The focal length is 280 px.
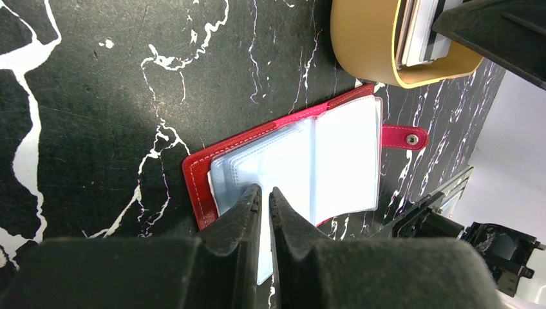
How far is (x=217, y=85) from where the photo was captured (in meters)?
0.127

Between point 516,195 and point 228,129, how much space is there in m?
0.727

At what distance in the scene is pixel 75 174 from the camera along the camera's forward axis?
10.1 cm

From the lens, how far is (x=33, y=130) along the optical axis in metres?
0.088

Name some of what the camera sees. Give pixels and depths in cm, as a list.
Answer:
- card holder (335, 160): 19.7 cm

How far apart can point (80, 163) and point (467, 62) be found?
29.0cm

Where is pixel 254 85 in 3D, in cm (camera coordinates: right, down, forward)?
(-0.7, -3.6, 14.1)

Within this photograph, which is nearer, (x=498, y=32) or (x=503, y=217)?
(x=498, y=32)

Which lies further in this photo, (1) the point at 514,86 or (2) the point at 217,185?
(1) the point at 514,86

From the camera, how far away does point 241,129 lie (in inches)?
5.73

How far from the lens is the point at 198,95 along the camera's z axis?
0.401 feet

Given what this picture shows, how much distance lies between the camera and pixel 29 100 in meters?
0.085

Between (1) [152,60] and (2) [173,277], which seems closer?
(2) [173,277]

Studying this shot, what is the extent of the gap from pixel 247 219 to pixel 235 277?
0.033 meters

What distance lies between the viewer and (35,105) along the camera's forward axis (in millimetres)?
86

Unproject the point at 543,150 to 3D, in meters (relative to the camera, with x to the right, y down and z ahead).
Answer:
(0.545, -0.014, 0.545)

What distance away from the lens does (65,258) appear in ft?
0.105

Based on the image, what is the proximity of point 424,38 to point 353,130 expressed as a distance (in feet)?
0.272
